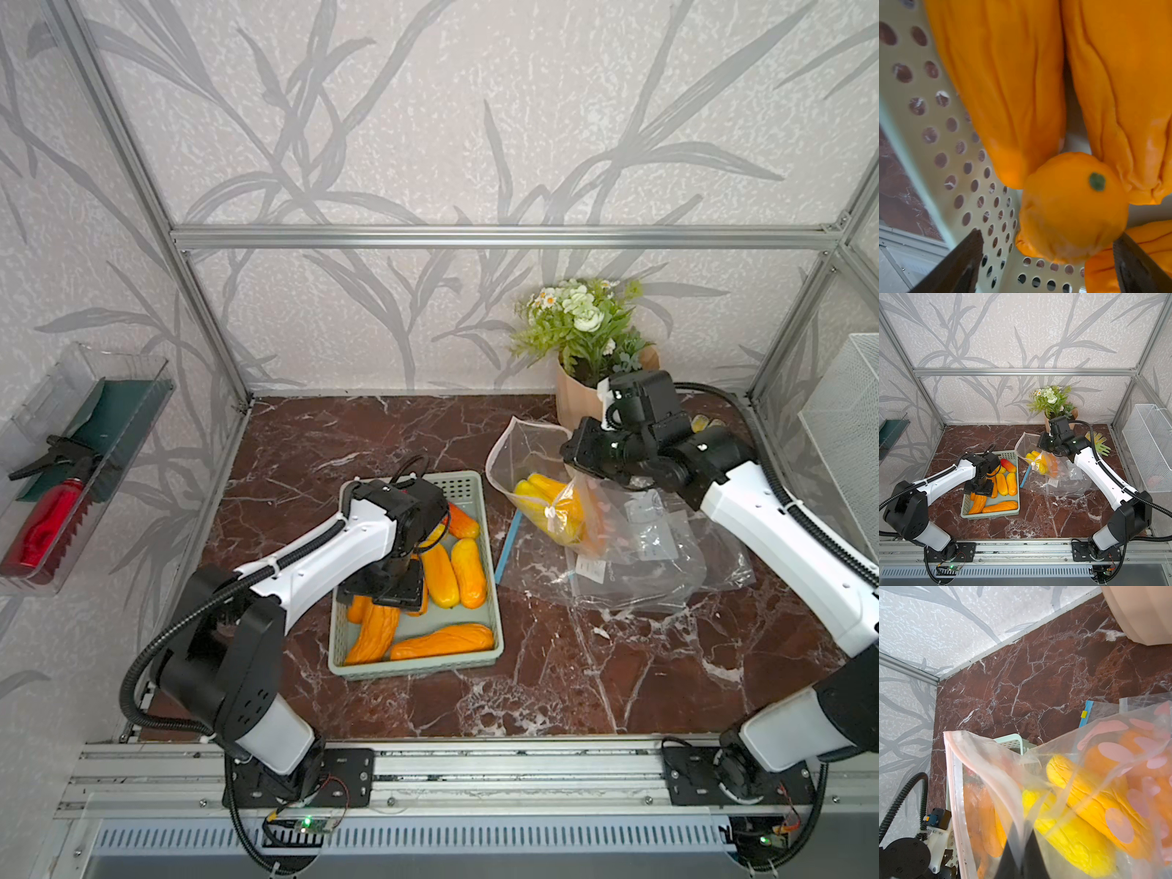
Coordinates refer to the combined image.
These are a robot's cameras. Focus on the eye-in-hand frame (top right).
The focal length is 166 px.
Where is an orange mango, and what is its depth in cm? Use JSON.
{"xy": [1072, 210], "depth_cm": 7.0}
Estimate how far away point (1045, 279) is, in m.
0.16
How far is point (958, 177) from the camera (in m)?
0.11
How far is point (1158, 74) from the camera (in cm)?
7.1
